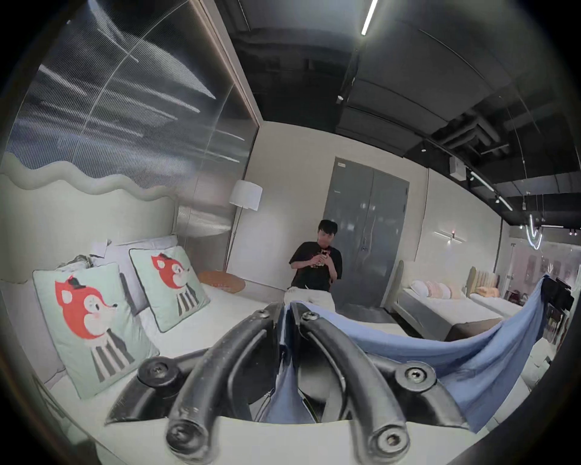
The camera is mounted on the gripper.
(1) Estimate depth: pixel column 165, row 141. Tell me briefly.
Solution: In camera coordinates, pixel column 165, row 141 has a depth of 919 mm.
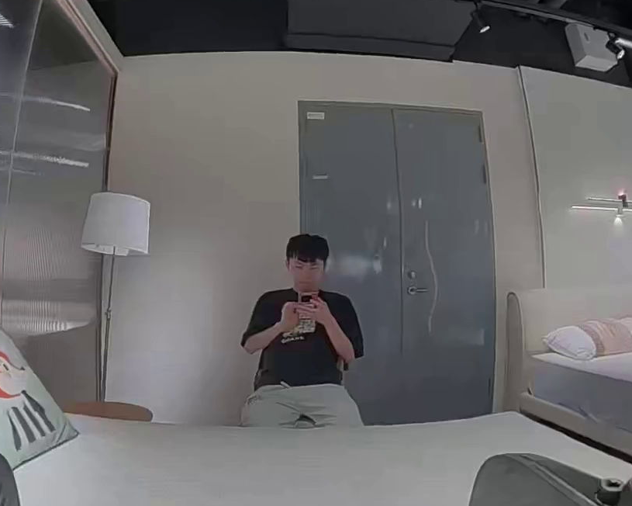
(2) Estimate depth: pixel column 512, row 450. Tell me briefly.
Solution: In camera coordinates, pixel column 512, row 450 has a depth of 1086 mm.
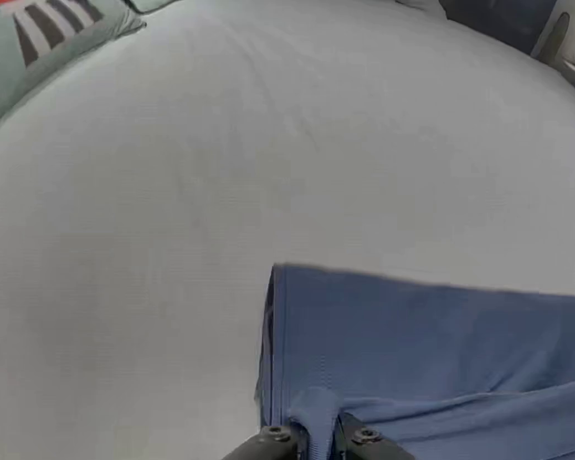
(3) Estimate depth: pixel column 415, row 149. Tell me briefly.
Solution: In camera coordinates, pixel column 415, row 149 has a depth of 294 mm.
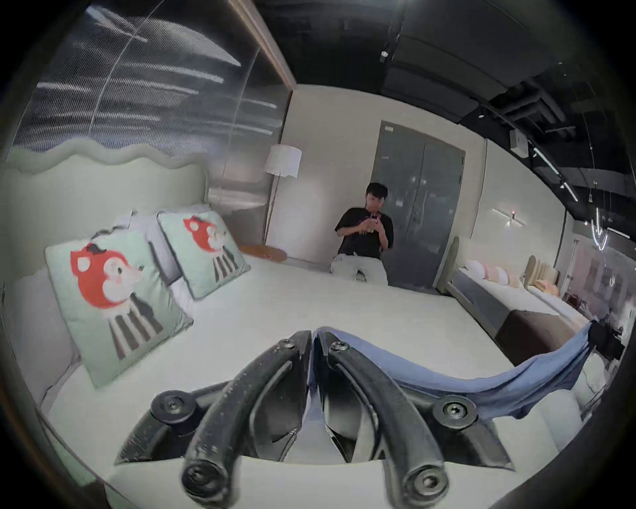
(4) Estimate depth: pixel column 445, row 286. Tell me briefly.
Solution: In camera coordinates, pixel column 445, row 286 has a depth of 2537 mm.
